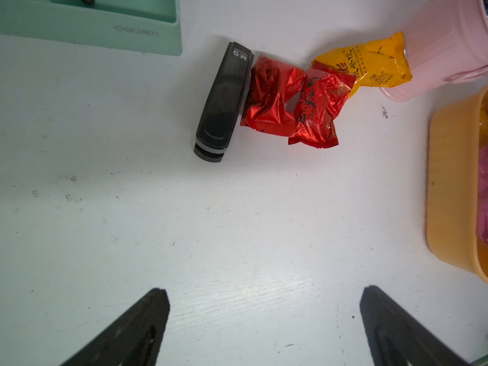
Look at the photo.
Q1. Would moving the gripper 0.057 m in its pointing direction leave it still before the black stapler?
A1. Yes

Q2. What is the lateral distance, with direction, from the gripper tips to the black stapler?
A2. 0.038 m to the left

Q3. For pointing straight at the black stapler, is the needed shift up or down in the camera frame?
A3. Up

